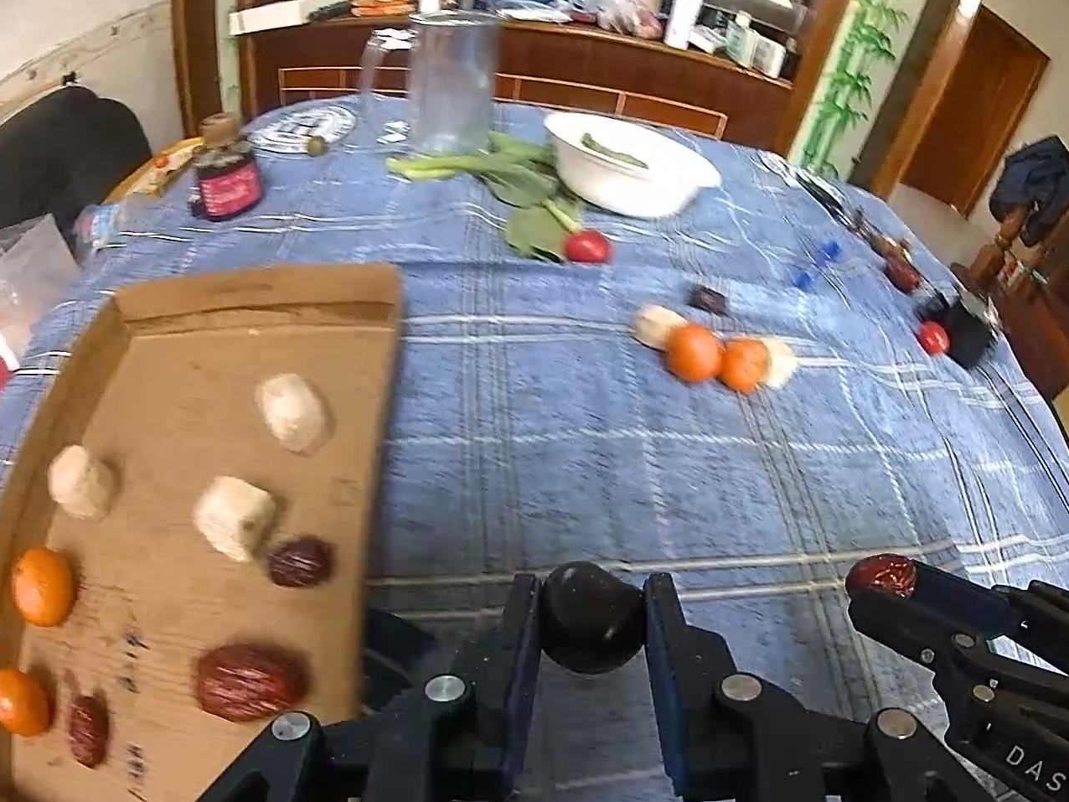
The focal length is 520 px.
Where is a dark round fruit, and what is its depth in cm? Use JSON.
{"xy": [592, 617], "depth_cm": 11.2}
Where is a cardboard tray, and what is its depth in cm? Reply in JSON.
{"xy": [178, 309], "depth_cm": 22.5}
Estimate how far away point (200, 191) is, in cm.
29.0
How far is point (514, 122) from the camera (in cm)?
48.5
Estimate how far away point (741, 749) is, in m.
0.069
